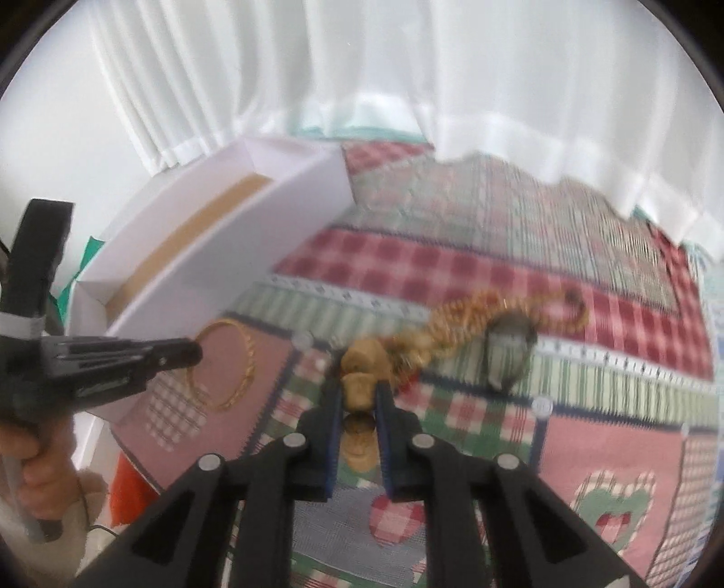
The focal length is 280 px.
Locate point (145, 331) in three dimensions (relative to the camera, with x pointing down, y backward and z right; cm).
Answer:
(2.2, -24.2, -23.4)

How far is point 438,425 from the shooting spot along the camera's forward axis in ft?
0.694

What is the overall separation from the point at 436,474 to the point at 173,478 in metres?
0.298

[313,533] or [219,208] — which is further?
[219,208]

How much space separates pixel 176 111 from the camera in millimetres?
558

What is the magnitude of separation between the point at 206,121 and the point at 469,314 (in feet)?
2.838

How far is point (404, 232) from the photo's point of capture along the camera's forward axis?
0.336m

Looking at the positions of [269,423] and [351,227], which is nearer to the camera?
[269,423]

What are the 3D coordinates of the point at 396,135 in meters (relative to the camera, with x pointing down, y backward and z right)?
(-0.366, -0.487, 0.080)

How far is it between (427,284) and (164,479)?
0.368 metres

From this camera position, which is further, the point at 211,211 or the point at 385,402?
the point at 211,211

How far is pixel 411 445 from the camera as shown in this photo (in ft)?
0.240

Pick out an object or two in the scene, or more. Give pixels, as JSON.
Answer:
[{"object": "wooden bead bracelet", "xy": [362, 390]}]

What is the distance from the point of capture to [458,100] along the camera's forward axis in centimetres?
31.8

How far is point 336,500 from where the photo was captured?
0.190 meters

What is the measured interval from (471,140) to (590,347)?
1.242 feet

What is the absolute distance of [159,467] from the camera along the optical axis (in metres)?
0.218

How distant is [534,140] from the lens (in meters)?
0.317
